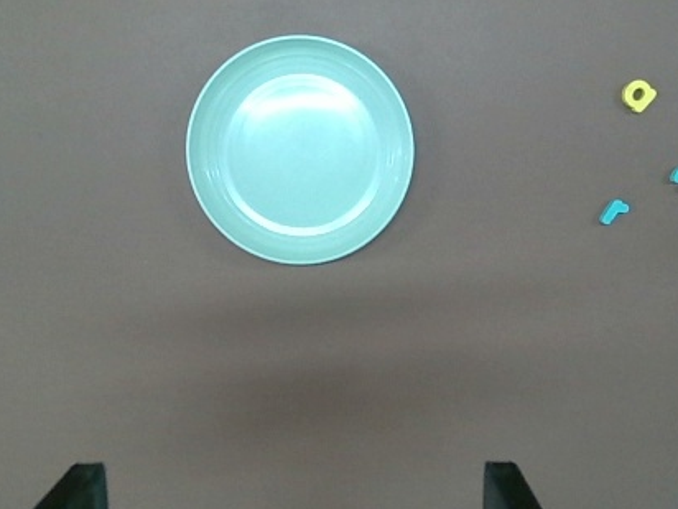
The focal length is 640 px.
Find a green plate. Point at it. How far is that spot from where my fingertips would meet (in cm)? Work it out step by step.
Where the fingertips would meet: at (297, 475), depth ≈ 16.4 cm
Green plate: at (301, 132), depth ≈ 57.0 cm
Ahead = object depth - fingertip depth = 57.0 - 16.4 = 40.6 cm
Right of the fingertips ≈ -2.1 cm
Down from the fingertips ≈ -15.3 cm
Distance = √(ahead² + right² + down²) = √(40.6² + (-2.1)² + (-15.3)²) = 43.4 cm
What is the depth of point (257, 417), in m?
0.610
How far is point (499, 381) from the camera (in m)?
0.605
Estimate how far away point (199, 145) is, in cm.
55.9
